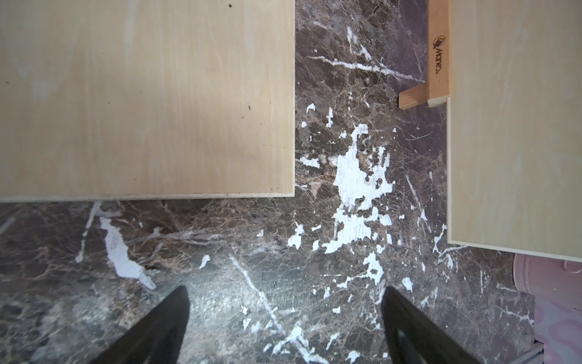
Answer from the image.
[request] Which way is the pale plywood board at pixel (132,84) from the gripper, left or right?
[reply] left
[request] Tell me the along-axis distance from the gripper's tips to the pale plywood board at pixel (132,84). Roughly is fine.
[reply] 8 cm
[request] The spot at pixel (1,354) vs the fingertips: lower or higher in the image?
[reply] lower
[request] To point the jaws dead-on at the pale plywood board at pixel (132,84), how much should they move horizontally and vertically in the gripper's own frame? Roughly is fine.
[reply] 10 cm left, 8 cm up
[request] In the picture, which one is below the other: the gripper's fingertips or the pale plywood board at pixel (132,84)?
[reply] the gripper's fingertips
